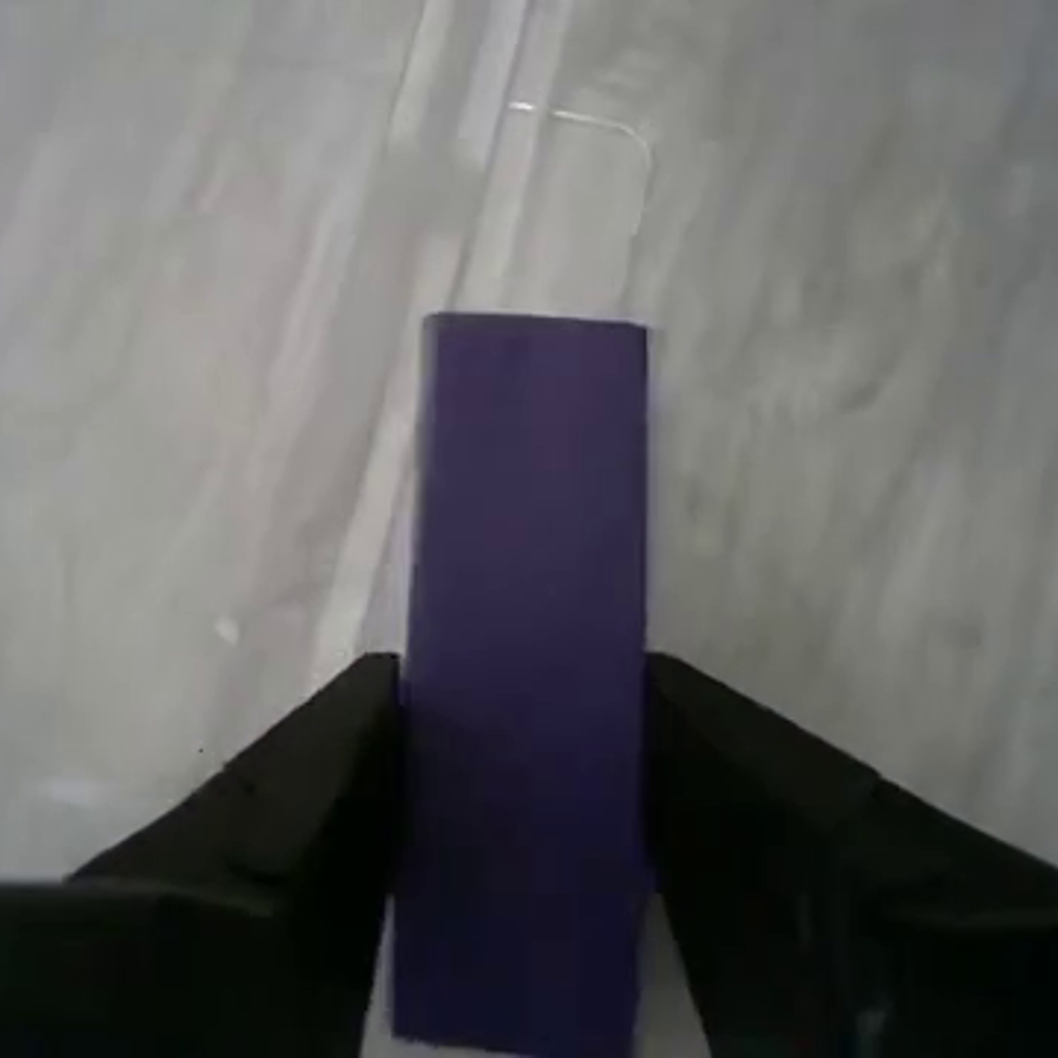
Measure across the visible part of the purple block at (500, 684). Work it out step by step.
Actual span: about 2.3 cm
Edges: (406, 680), (641, 692)
Apparent span = sqrt((641 - 406)^2 + (692 - 680)^2) = 235 px
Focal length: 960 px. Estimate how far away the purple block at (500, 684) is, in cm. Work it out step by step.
Distance from the camera = focal length * actual span / apparent span = 960 * 2.3 / 235 = 9.4 cm
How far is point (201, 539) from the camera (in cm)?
11.9
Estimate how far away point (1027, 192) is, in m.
0.12
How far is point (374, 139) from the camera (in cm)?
12.7
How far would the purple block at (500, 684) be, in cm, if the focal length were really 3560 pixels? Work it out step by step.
Distance from the camera = focal length * actual span / apparent span = 3560 * 2.3 / 235 = 34.8 cm
